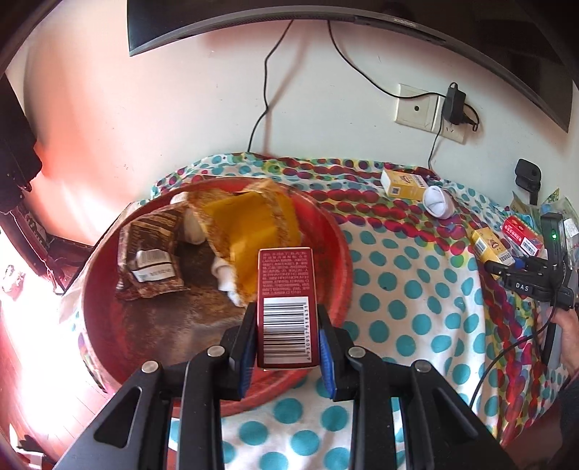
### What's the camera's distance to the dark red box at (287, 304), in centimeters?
around 10.3 centimeters

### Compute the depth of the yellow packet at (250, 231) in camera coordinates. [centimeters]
around 19.1 centimeters

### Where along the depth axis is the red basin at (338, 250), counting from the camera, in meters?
around 0.233 meters

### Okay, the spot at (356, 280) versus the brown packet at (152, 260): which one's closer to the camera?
the brown packet at (152, 260)

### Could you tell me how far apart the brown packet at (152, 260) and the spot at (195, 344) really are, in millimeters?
around 94 millimeters

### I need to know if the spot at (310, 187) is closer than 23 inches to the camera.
yes

